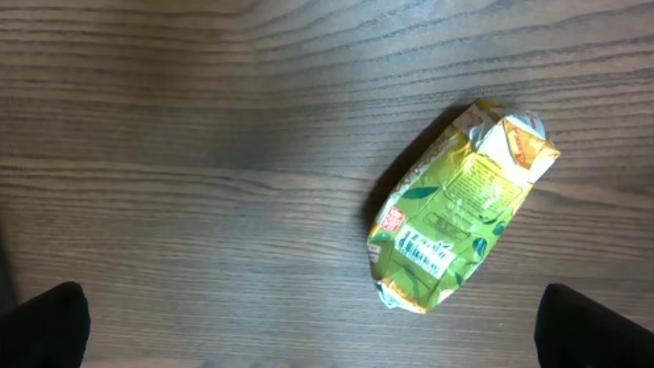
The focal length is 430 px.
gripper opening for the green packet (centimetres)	6.4
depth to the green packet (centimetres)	24.5
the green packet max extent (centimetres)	13.9
